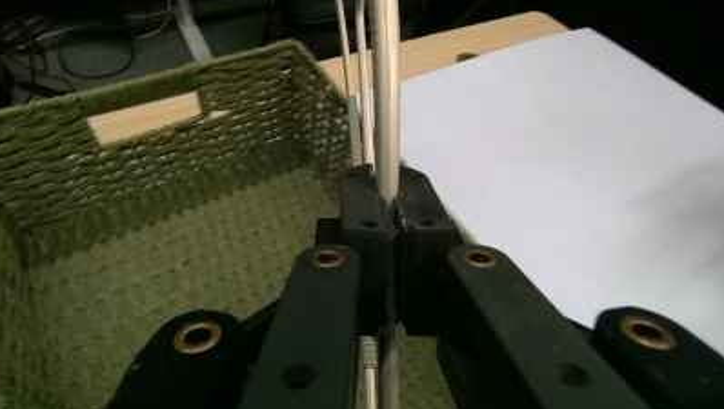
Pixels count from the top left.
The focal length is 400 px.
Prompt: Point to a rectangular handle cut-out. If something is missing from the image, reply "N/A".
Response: column 142, row 119

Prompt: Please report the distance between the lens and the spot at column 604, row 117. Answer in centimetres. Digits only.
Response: 52.8

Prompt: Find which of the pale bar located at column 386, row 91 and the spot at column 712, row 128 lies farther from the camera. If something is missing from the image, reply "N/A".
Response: spot at column 712, row 128

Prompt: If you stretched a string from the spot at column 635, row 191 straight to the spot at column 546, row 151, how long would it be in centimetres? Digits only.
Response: 10.6

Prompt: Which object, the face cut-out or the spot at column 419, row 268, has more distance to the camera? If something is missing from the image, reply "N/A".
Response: N/A

